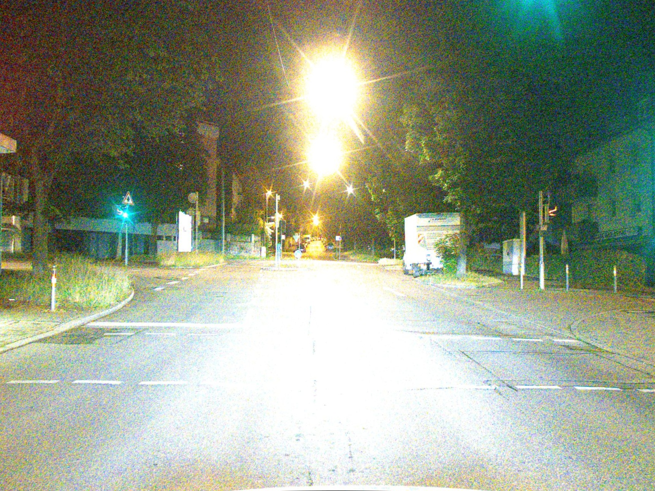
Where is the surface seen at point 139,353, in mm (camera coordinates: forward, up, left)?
(9471, -1467, 2687)

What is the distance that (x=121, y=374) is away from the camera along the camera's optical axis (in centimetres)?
784

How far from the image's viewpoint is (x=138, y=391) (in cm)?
700

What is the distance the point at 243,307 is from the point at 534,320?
677 cm

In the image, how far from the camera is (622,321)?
526 inches

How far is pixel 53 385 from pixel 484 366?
5.22 metres

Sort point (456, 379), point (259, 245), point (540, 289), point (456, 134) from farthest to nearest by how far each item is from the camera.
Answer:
point (259, 245), point (456, 134), point (540, 289), point (456, 379)

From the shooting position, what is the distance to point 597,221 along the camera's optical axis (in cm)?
4373

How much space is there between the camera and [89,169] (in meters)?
42.9

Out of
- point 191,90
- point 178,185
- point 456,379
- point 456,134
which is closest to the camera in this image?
point 456,379

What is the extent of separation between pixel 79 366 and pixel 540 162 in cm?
2263

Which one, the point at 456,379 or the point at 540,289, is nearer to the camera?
the point at 456,379

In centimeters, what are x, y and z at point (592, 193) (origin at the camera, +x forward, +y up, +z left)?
(4373, 327, -1760)

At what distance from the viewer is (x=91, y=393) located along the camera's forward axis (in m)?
6.88

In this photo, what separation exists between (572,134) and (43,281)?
74.6 ft

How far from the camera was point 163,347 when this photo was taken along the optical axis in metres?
9.95

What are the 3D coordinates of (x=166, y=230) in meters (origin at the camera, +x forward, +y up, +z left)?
(63.33, 1.36, 15.40)

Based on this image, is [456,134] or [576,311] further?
[456,134]

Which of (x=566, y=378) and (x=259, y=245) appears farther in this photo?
(x=259, y=245)

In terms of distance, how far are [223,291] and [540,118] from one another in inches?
581

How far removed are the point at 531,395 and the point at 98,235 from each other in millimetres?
59199

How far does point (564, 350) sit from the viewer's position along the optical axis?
33.2ft

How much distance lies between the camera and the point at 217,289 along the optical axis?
2201cm
